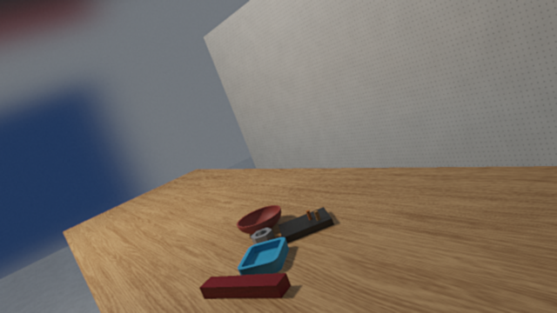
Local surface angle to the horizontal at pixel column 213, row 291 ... 88 deg
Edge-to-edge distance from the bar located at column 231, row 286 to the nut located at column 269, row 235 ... 10.3 centimeters
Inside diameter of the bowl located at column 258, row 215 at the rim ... 7.8 centimeters
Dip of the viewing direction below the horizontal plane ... 10 deg
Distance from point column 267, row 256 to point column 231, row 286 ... 8.8 centimeters
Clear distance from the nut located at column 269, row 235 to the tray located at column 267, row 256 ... 2.3 centimeters
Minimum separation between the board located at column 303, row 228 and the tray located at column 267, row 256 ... 1.0 centimeters
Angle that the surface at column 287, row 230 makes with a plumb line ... 89 deg
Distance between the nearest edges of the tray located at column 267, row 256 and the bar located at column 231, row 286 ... 1.5 centimeters
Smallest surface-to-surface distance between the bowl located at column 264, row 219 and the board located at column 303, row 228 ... 1.0 centimeters
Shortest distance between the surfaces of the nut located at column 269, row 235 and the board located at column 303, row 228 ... 1.1 centimeters
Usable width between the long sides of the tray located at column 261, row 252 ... 4.9 centimeters
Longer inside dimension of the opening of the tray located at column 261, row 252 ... 6.1 centimeters
